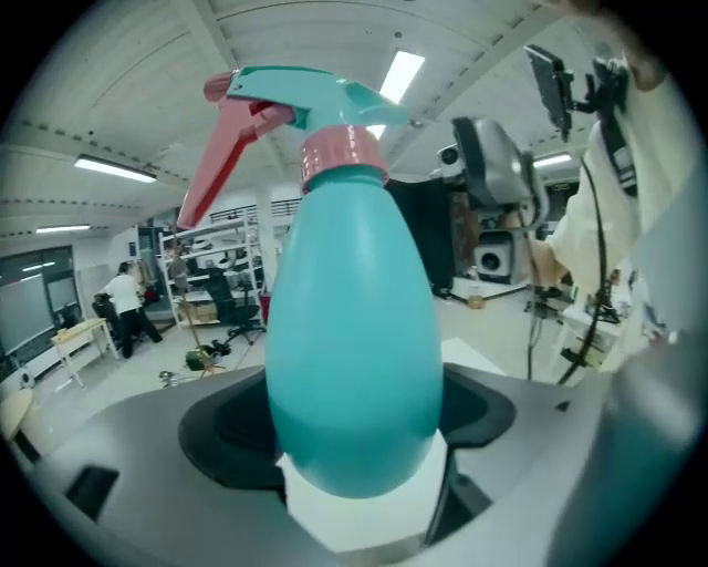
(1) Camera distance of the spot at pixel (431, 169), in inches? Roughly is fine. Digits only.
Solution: 132
